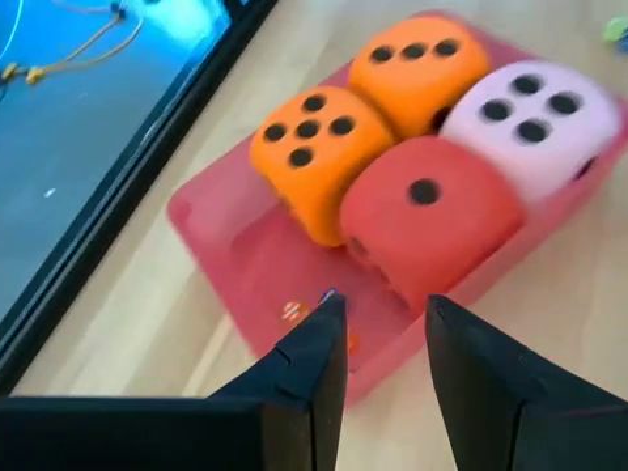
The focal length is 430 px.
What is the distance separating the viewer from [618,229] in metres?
0.28

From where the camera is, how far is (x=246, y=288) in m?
0.33

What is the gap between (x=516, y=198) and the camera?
223 millimetres

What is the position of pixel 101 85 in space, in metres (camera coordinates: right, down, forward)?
(-1.010, -0.714, 2.083)

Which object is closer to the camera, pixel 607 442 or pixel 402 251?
pixel 607 442

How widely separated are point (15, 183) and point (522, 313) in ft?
7.10

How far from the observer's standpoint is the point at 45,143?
1.97m

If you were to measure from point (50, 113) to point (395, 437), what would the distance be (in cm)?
236.1

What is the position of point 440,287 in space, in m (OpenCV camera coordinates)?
(0.067, 0.027, 0.219)

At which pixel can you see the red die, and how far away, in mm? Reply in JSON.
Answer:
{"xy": [436, 215], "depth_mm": 225}

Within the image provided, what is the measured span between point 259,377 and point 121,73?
2.35 metres

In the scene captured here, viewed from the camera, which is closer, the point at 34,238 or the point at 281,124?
the point at 281,124

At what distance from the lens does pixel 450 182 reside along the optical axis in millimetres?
232

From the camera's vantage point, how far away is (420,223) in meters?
0.23

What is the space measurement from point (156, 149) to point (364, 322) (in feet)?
0.92

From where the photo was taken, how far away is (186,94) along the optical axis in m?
0.46

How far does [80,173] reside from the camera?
178.8cm

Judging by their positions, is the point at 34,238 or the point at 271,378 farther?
the point at 34,238
